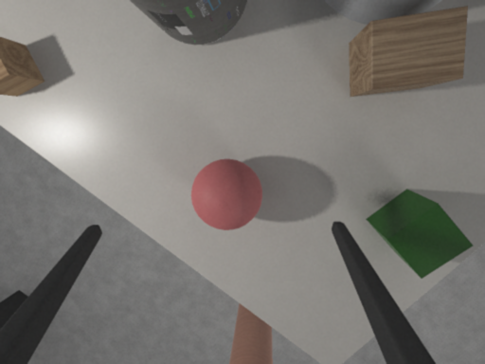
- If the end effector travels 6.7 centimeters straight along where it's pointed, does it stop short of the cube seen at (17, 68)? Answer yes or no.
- Yes.
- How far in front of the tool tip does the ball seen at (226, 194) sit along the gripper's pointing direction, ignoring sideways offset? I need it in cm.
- Still 4.5 centimeters.
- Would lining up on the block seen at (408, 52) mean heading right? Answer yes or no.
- Yes.
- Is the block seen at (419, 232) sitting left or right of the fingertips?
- From what I can see, right.
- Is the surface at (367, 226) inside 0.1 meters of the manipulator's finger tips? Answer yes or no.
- No.
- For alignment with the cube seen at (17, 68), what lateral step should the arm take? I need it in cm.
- 15.1 centimeters to the left.
